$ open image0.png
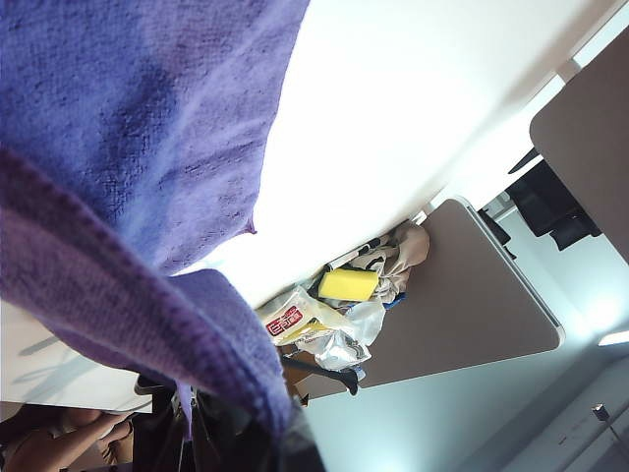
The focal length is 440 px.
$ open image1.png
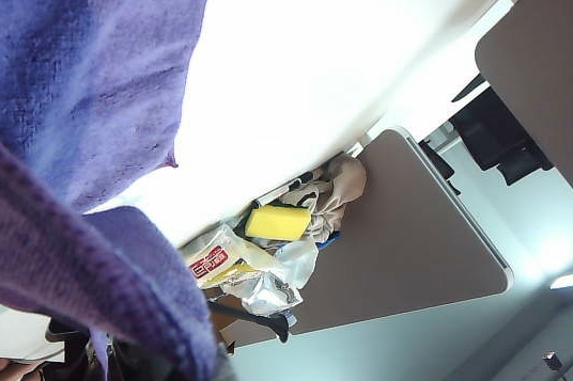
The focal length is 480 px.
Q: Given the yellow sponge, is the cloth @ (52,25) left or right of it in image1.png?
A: left
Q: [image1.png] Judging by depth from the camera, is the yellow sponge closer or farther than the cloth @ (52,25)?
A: farther
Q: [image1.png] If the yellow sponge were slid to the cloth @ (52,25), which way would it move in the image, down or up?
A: up
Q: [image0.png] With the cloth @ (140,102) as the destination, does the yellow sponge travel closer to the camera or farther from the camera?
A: closer
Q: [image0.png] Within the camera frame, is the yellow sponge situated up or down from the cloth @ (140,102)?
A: down
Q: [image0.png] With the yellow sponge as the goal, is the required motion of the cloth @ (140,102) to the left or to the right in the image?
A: right
